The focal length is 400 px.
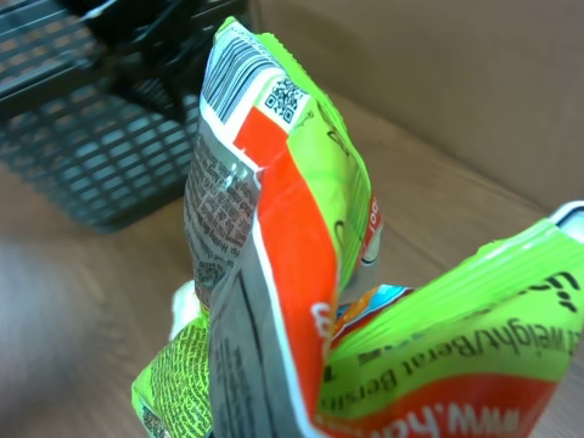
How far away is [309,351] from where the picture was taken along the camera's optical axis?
6.0cm

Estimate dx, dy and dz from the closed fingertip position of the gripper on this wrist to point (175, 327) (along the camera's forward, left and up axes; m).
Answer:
(0.418, 0.151, -0.107)

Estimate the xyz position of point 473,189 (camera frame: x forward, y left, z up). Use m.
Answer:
(0.571, -0.266, 0.044)

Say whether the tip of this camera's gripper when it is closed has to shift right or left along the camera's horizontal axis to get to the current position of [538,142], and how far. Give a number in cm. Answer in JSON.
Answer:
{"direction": "right", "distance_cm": 31.1}

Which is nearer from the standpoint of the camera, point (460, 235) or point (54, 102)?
point (54, 102)

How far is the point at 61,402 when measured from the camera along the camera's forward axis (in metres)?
0.479

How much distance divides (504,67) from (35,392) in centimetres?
70.8

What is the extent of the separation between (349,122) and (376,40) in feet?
0.479

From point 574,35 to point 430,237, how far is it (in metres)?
0.273

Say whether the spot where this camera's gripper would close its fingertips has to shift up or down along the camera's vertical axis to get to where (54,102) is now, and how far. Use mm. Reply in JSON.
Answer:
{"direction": "up", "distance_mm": 169}

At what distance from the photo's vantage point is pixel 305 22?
778mm

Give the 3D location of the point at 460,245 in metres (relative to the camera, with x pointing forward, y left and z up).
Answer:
(0.516, -0.222, -0.034)

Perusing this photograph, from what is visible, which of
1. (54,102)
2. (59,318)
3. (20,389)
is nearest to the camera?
(54,102)

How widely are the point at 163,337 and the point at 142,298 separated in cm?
7.6

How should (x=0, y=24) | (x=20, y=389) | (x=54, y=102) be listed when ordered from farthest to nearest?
(x=0, y=24), (x=20, y=389), (x=54, y=102)

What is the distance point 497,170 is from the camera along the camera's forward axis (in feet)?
1.870

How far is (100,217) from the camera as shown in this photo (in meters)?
0.602

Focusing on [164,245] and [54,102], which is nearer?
[54,102]

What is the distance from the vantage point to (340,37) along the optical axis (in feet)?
2.334

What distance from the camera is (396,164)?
2.078 ft

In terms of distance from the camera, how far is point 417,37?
56.2 centimetres

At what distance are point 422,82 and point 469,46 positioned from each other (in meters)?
0.102

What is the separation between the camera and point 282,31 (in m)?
0.872

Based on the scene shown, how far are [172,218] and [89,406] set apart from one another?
29.1 cm

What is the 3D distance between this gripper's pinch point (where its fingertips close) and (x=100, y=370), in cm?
49.4

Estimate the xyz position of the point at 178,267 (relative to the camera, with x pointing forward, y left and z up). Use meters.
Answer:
(0.580, 0.166, -0.070)
